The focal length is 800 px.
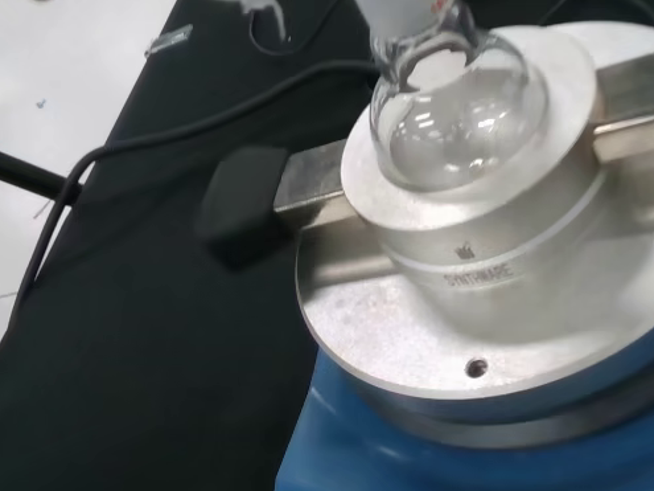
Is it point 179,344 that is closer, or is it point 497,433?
point 497,433

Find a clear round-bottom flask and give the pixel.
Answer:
(443, 93)

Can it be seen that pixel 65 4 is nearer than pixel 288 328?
No

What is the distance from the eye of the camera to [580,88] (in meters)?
0.210

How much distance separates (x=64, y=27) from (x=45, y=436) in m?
2.640

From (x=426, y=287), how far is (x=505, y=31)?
0.267 ft

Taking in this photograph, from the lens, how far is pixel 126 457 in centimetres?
39.1

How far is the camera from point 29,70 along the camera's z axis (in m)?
2.716

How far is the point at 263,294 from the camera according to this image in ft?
1.352

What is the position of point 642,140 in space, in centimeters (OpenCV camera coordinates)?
(8.1, -2.7, 20.4)

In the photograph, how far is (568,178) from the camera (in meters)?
0.202

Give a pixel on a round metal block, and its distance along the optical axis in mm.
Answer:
[515, 240], 208 mm

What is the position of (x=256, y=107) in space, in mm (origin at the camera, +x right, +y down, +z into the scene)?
(-46, -90, 527)

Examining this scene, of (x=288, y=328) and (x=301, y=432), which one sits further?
(x=288, y=328)

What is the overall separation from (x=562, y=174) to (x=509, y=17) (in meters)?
0.275

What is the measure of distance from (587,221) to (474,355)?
0.046 metres

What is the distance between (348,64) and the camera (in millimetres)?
499

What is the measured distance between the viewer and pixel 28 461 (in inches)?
16.83

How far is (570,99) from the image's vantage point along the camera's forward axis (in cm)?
20.9
